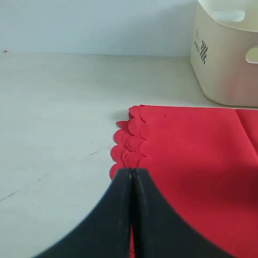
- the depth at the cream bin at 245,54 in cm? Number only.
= 42.4
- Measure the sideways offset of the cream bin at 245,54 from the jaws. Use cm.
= right: 18.0
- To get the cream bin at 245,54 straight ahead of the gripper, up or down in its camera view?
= up
